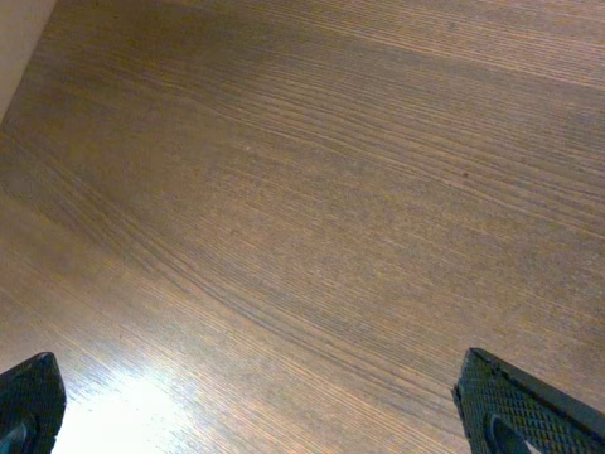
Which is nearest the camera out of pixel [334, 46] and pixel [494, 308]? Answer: pixel [494, 308]
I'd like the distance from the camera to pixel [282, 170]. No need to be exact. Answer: 15 in
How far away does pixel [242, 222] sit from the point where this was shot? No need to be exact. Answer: 15 in
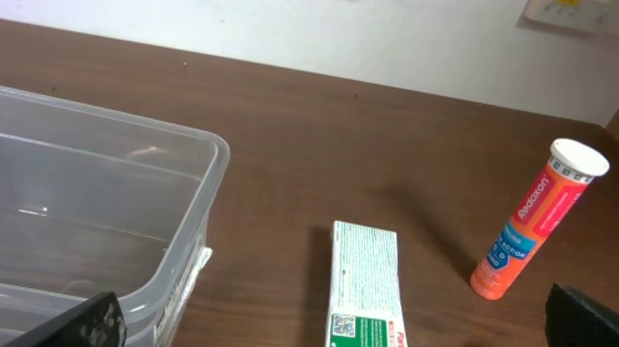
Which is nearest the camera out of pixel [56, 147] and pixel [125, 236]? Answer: pixel [56, 147]
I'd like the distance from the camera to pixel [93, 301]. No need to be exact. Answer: 3 in
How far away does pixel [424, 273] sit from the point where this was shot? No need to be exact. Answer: 13 in
